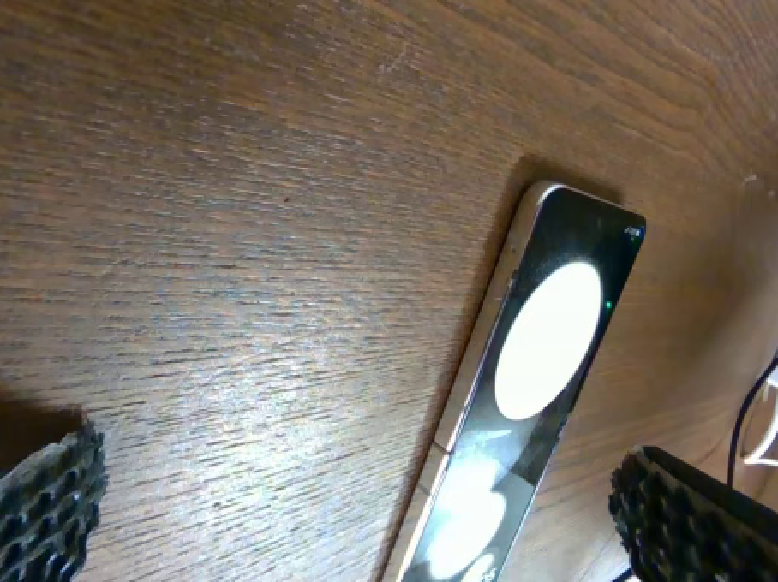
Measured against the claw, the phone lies right.
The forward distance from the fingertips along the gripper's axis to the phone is 3.2 in.
